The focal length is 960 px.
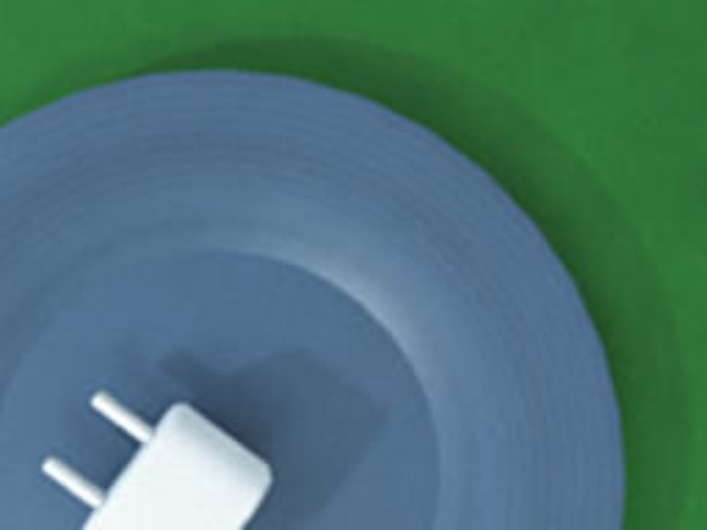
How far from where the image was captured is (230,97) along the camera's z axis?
0.756 ft

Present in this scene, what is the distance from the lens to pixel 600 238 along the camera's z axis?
0.862ft

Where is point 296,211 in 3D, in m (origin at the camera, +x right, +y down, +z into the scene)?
(-0.014, -0.013, 0.238)

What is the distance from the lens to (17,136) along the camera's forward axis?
0.721 ft

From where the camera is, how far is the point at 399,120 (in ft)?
0.779

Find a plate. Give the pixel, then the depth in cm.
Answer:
(294, 346), 24.2 cm

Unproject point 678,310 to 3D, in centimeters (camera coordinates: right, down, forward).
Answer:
(8.5, 1.2, 26.6)

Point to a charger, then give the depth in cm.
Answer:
(167, 501), 21.0 cm

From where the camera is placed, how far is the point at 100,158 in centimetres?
22.6

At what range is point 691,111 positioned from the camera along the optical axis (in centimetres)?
26.9

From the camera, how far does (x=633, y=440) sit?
0.262m

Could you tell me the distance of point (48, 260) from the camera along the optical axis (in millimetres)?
227
